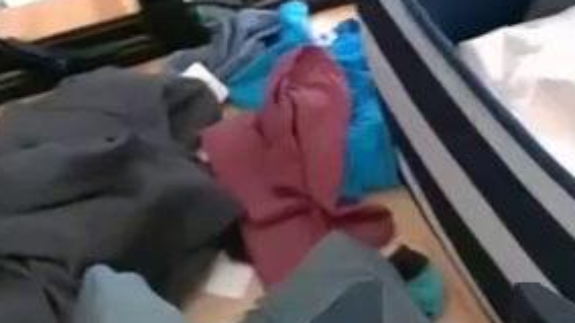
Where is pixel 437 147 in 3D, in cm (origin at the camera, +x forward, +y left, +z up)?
(44.5, -10.4, 1.0)

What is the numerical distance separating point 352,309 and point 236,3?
74.6 cm

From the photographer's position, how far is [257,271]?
1.813 feet

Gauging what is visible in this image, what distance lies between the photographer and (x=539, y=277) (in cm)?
36.1

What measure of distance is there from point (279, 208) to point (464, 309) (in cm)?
17.8

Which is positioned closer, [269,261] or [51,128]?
[269,261]

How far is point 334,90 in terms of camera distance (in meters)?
0.613

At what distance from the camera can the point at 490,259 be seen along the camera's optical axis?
43.3 cm

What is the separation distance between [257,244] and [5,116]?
1.046 feet

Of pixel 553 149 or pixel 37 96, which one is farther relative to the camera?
pixel 37 96

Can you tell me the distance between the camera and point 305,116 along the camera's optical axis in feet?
1.946

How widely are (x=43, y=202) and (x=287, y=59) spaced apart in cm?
24.7

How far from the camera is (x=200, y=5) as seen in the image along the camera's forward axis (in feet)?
2.570

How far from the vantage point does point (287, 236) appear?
1.844 ft

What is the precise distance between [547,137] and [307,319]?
8.67 inches

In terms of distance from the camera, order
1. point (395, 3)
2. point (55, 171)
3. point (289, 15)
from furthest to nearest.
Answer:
1. point (289, 15)
2. point (55, 171)
3. point (395, 3)

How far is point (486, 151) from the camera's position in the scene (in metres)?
0.349

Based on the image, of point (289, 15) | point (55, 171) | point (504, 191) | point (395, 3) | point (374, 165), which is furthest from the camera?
point (289, 15)

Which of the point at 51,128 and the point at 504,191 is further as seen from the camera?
the point at 51,128

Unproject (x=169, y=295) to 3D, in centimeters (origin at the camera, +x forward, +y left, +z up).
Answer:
(54.8, 9.3, -10.9)

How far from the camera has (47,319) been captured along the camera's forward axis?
0.472 m

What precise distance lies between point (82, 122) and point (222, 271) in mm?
197

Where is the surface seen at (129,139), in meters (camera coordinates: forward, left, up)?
(0.531, 0.119, 0.016)
